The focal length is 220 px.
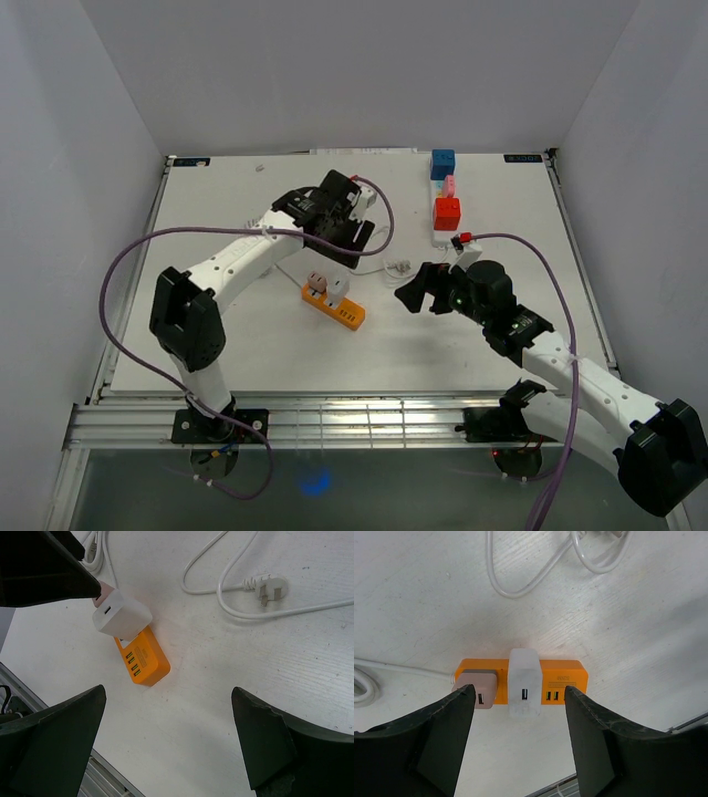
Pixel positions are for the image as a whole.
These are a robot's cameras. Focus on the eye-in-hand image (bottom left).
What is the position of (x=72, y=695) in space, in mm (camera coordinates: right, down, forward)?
(-204, 55, 418)

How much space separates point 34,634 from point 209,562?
0.468 metres

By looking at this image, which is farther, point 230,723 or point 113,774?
point 113,774

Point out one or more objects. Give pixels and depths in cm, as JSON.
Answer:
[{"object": "strip", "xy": [145, 661], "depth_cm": 29.6}, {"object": "loose white plug", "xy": [270, 588], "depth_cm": 23.7}]

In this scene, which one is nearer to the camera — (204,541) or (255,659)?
(255,659)

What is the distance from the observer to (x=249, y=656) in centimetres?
25.6

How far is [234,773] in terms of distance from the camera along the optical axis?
244 mm

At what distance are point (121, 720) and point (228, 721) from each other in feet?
0.569

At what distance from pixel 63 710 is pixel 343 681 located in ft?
0.782

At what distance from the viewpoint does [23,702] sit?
51.1cm

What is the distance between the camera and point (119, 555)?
410 mm

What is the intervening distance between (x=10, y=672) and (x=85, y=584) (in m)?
0.534

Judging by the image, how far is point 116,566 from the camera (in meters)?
0.408

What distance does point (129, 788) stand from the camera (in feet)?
1.043

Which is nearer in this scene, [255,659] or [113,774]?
[255,659]

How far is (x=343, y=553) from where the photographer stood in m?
0.223

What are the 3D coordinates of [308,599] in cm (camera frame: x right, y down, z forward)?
(14.2, -7.3, 23.3)

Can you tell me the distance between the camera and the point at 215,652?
27.9 centimetres
